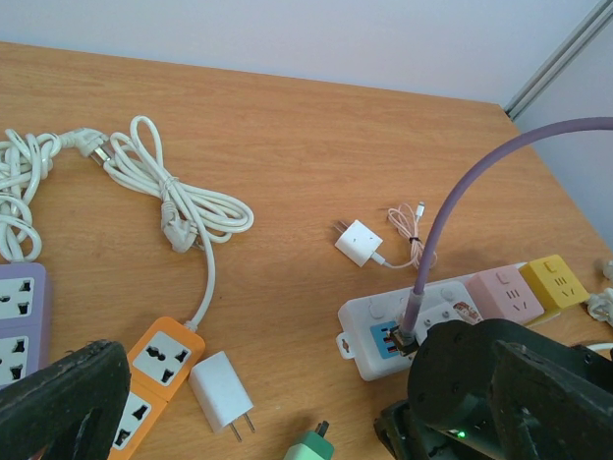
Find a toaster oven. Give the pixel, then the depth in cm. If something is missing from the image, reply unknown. unknown
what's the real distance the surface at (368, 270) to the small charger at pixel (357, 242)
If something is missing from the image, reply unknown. 4.1 centimeters
